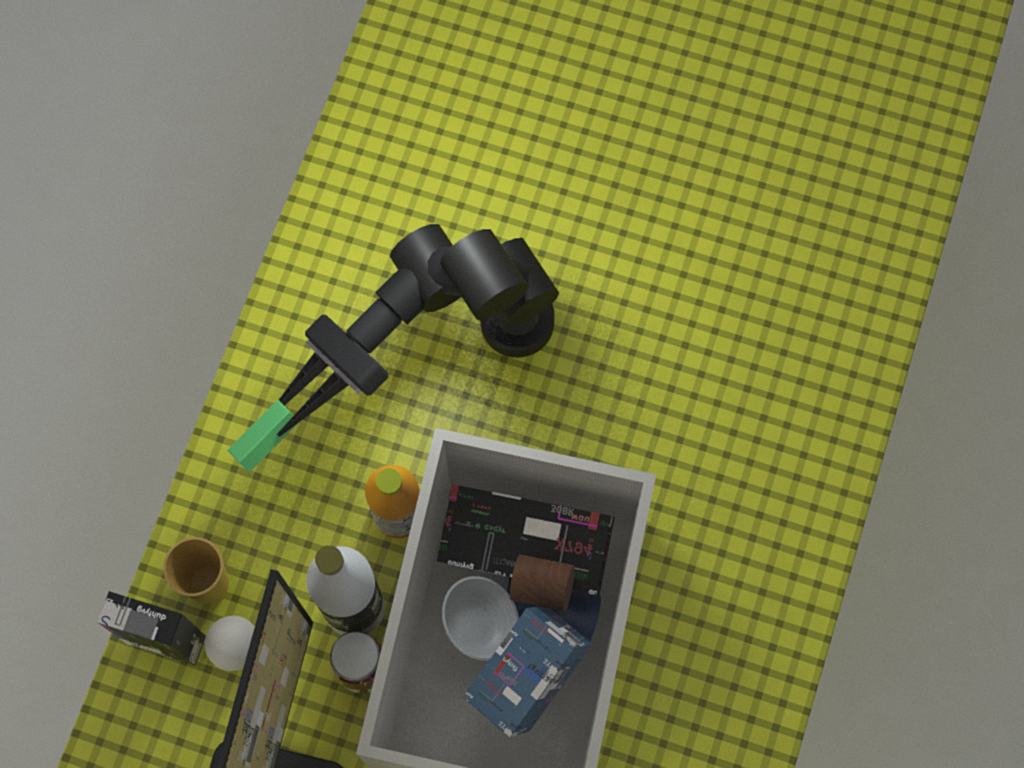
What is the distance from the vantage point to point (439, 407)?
2.30 meters

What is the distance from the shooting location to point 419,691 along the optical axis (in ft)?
7.18

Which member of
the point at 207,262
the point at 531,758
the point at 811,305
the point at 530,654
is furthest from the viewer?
the point at 207,262

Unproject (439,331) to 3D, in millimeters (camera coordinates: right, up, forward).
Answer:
(-95, 69, 2329)

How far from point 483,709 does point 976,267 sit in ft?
5.00

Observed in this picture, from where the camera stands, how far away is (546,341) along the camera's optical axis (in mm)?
2306

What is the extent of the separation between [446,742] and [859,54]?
3.549 ft

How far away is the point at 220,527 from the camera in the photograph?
2.25 metres

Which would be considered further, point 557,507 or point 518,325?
point 518,325

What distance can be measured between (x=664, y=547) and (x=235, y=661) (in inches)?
21.59

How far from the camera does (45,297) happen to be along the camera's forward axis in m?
3.15

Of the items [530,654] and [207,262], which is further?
[207,262]

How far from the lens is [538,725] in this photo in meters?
2.17

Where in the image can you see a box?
[523,531]

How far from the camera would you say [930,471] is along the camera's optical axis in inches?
119.84

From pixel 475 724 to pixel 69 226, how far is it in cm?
143.9

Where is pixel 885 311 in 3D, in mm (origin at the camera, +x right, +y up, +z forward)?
(488, 95, 2332)

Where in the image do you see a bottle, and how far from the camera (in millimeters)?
[392, 499], 2113 millimeters

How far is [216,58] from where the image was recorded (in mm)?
3286
